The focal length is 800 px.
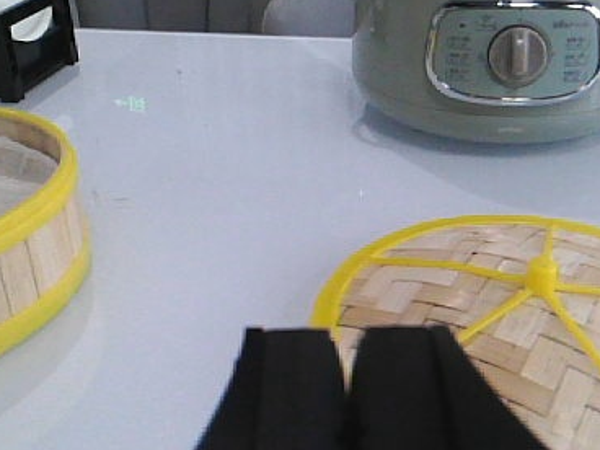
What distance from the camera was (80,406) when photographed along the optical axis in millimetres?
382

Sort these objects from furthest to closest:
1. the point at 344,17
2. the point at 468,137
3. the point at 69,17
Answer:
the point at 344,17
the point at 69,17
the point at 468,137

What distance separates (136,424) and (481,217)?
231 mm

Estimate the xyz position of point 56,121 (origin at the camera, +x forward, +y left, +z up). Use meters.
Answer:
(0.685, 0.205, 0.088)

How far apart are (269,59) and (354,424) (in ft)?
2.446

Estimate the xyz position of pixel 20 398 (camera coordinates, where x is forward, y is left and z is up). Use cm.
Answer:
(38.9, 13.0, -8.0)

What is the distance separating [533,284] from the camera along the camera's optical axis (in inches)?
14.77

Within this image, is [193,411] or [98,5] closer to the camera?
[193,411]

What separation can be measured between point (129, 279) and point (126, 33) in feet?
1.680

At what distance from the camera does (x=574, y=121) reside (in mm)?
568

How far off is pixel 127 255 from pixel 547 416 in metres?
0.273

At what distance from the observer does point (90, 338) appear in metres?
0.427

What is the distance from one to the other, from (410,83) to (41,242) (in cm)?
29.2

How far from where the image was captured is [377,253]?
446mm

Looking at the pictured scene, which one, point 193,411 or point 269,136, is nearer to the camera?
point 193,411

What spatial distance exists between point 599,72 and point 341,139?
0.656ft

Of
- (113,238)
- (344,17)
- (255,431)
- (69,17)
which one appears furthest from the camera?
(344,17)

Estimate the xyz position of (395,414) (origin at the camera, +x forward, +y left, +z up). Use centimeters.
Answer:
(9.8, -1.2, -2.3)

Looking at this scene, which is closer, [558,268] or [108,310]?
[558,268]

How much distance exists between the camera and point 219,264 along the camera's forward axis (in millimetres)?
483

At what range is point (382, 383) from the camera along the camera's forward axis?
0.341 feet

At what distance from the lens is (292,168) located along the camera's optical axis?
59.2cm

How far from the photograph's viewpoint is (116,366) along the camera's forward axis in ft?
1.333
